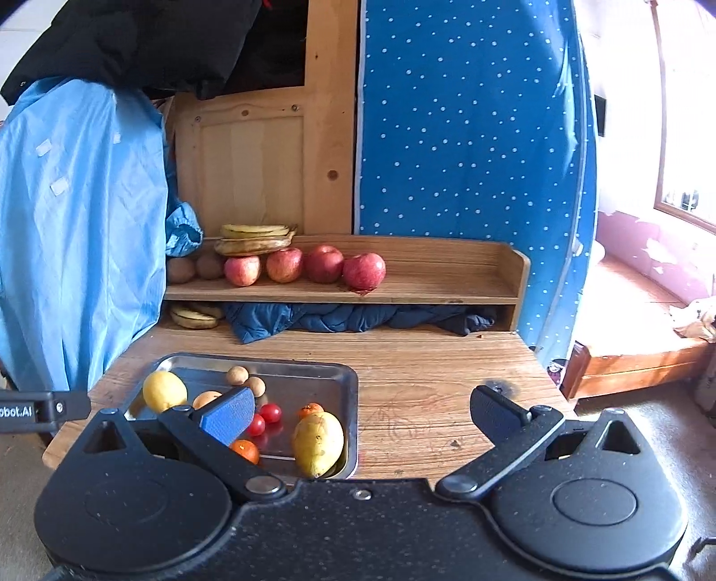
Operator: Roughly how far is the lemon near column 164, row 391 from pixel column 345, row 202 in the actual scene? Use centimetres.
Robot: 43.5 cm
Operator: Please tell me the depth of the dotted blue panel near column 470, row 133 as seen from the camera. Use centimetres.
Robot: 51.0 cm
Operator: Out of the dark blue quilted cloth near column 349, row 320 and the pear near column 317, row 442, which one is the farther away?
Robot: the dark blue quilted cloth
Operator: Am I right that the shelf near column 447, row 286 is closer to the camera than the lemon near column 164, row 391, or not?
Robot: no
